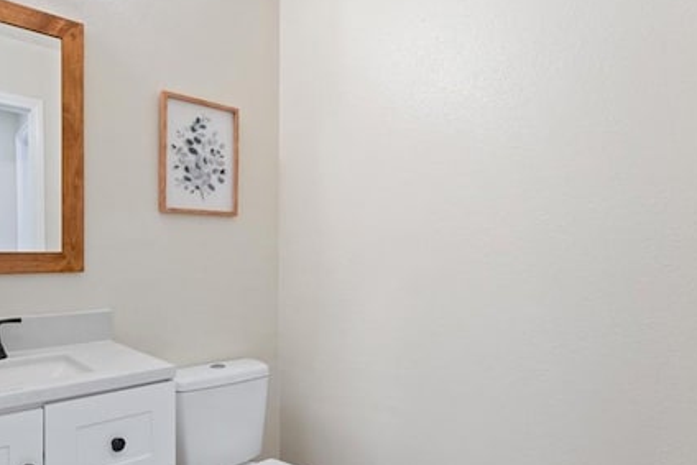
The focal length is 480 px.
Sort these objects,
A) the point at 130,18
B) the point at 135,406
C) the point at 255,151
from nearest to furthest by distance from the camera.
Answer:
1. the point at 135,406
2. the point at 130,18
3. the point at 255,151

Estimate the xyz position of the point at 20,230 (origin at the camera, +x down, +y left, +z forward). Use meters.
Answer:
(-0.01, 1.00, 1.35)

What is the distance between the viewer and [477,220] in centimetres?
150

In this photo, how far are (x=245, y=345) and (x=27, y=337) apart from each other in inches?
32.7

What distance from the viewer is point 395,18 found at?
171 centimetres

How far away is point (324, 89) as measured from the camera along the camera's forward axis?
193 centimetres

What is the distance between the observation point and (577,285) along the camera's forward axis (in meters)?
1.32

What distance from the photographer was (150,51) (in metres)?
1.67

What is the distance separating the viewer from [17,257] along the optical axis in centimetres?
133

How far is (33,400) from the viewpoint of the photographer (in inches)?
38.1

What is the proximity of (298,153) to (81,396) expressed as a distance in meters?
1.29

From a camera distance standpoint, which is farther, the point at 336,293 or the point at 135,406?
the point at 336,293

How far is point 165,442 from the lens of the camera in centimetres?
121

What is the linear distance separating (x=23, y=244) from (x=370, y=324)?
118 centimetres

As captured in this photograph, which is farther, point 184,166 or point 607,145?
point 184,166

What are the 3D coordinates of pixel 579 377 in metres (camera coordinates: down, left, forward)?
(0.37, -0.58, 1.31)

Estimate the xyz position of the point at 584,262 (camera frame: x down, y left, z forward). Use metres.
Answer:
(0.08, -0.59, 1.31)

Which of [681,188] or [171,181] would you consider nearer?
[681,188]

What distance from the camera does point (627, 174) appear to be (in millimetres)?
1254

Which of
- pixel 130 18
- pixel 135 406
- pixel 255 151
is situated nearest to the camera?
pixel 135 406

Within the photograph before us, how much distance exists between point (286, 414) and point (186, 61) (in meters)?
1.51

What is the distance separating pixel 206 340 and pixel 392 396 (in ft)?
2.38

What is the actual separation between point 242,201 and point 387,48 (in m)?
0.80
